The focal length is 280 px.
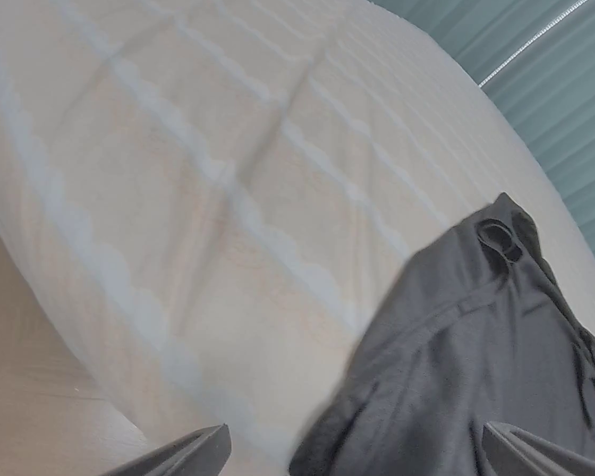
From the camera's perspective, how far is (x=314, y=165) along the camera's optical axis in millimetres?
187

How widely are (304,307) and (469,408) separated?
12.3cm

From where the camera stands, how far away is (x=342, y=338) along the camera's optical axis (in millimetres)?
131

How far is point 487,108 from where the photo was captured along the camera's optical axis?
30.56 inches

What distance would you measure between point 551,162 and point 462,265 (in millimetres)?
1575

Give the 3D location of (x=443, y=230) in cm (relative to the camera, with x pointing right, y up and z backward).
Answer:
(12.4, 1.0, -21.8)

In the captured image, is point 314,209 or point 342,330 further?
point 314,209

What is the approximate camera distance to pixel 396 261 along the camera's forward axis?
0.174 meters

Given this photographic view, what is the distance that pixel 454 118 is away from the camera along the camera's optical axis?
0.423m

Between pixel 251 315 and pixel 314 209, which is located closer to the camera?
pixel 251 315

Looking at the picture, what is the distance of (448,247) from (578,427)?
32.0cm

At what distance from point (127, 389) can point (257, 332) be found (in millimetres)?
64

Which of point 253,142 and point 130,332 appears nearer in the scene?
point 130,332

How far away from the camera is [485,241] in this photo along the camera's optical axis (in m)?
0.222

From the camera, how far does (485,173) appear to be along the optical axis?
364 mm

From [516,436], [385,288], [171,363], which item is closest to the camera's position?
[516,436]

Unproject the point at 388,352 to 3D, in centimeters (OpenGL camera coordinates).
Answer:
(4.4, -5.6, -12.3)

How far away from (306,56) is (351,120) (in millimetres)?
96

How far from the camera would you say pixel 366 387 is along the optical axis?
111mm

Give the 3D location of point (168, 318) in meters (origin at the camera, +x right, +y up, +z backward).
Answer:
(-0.053, -0.030, -0.106)

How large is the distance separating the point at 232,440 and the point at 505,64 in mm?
1747

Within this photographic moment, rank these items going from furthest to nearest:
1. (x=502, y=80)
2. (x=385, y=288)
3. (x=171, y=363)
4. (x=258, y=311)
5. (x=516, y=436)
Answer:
(x=502, y=80) > (x=385, y=288) > (x=258, y=311) > (x=171, y=363) > (x=516, y=436)

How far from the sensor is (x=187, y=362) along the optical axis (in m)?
0.101
